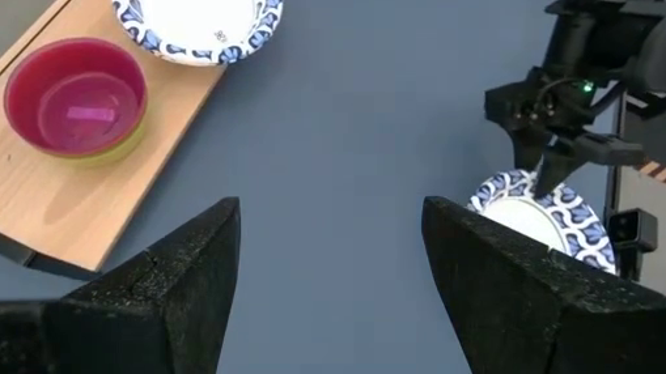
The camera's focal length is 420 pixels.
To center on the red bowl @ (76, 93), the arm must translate left.
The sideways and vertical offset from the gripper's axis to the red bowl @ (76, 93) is 22.3 cm to the left and 3.9 cm down.
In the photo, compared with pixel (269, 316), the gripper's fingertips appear higher.
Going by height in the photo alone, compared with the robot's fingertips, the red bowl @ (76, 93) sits higher.
